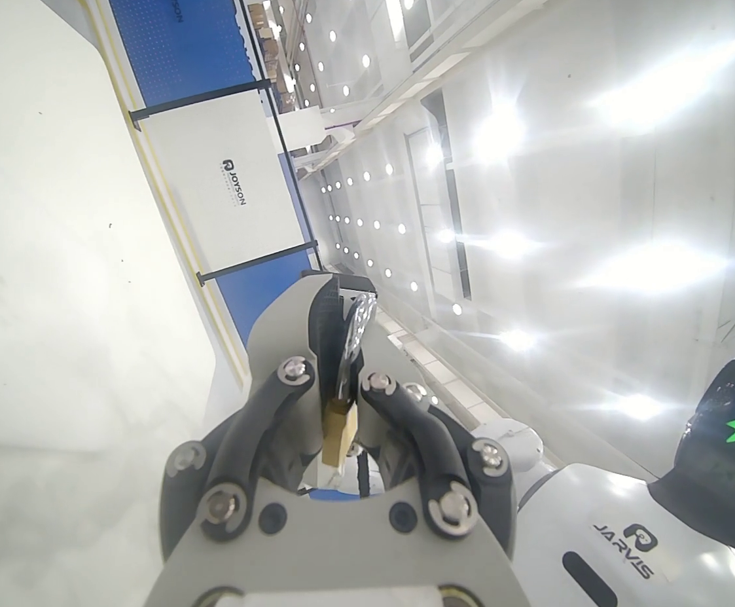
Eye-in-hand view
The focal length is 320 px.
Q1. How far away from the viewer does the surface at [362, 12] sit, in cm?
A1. Approx. 481.1 cm

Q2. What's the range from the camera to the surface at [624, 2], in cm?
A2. Approx. 261.0 cm

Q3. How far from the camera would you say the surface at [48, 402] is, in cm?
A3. Approx. 19.8 cm

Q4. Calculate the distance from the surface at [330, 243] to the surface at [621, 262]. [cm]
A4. Approx. 559.8 cm

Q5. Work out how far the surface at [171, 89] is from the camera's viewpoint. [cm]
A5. Approx. 240.0 cm

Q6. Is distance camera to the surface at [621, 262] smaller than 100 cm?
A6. No

